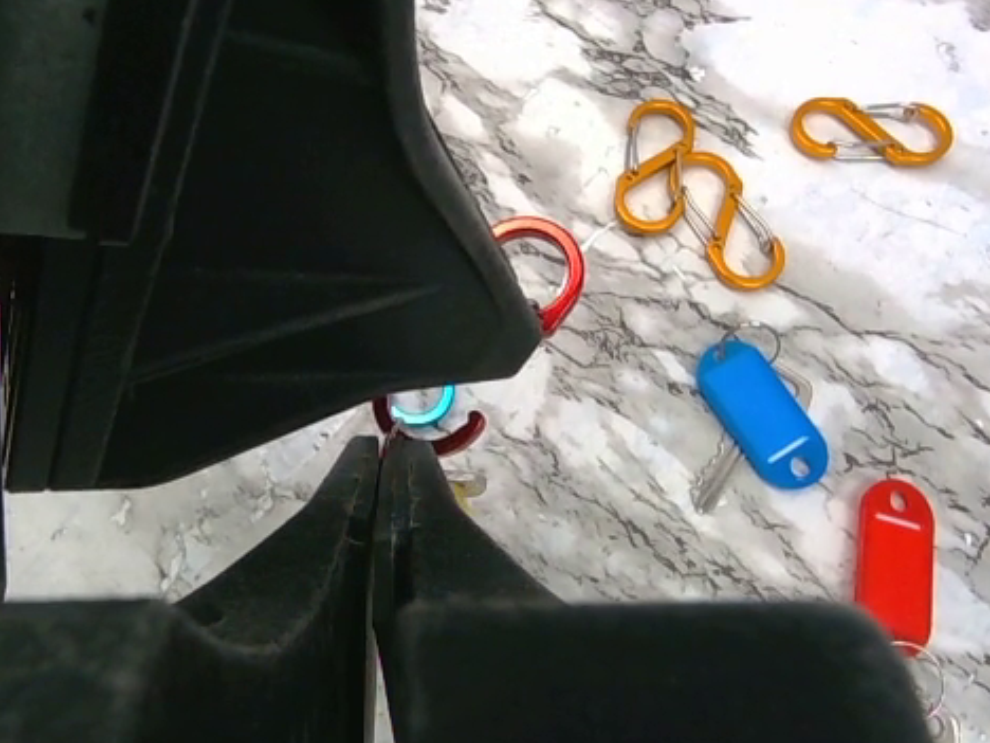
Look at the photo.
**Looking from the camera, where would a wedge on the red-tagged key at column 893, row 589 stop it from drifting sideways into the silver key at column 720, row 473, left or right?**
Left

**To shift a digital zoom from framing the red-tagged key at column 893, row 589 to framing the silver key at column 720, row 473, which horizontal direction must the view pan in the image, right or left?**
Left

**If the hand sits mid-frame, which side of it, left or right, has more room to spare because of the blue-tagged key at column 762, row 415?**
Left

